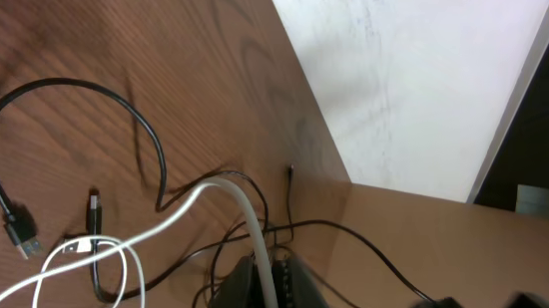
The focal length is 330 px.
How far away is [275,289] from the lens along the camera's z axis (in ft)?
0.262

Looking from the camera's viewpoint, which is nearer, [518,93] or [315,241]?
[518,93]

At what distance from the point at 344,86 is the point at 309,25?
16.5cm

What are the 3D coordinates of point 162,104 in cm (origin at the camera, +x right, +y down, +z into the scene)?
(-12.0, -5.3, 34.7)

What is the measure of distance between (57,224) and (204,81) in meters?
0.222

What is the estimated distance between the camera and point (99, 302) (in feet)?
1.032

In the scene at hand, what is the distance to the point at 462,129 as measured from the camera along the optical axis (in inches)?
26.12

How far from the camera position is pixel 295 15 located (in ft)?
1.715

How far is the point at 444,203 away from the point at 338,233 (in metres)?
0.343

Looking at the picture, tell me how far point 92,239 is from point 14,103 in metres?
0.134

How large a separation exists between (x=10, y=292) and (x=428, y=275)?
98.0 centimetres

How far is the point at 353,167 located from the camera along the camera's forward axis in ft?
3.353

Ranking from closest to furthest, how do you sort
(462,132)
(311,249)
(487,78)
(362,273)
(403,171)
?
(487,78), (462,132), (311,249), (403,171), (362,273)

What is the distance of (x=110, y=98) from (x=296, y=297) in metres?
0.283

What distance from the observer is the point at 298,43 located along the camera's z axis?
0.582 m

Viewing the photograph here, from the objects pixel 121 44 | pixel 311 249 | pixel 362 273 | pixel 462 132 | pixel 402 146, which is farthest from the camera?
pixel 362 273

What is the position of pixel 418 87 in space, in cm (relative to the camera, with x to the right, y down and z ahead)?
(26.0, -12.0, 58.7)

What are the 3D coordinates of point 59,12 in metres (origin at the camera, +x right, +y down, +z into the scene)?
(-0.164, -0.108, 0.245)

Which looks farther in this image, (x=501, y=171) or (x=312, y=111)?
(x=501, y=171)

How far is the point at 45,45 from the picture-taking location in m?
0.240

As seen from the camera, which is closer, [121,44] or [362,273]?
[121,44]

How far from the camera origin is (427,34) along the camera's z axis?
0.477 meters

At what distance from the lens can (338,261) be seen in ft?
3.451
